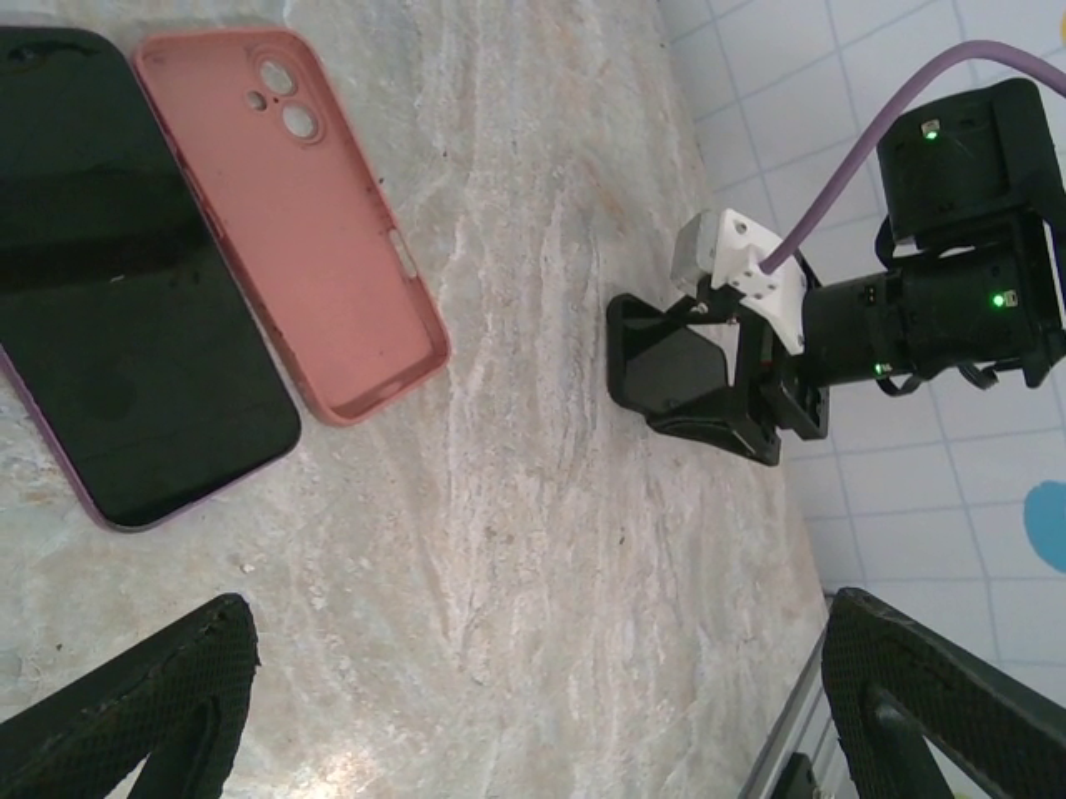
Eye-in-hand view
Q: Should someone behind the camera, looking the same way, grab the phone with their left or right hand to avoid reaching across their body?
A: left
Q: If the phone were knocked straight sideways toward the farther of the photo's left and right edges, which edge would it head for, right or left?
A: right
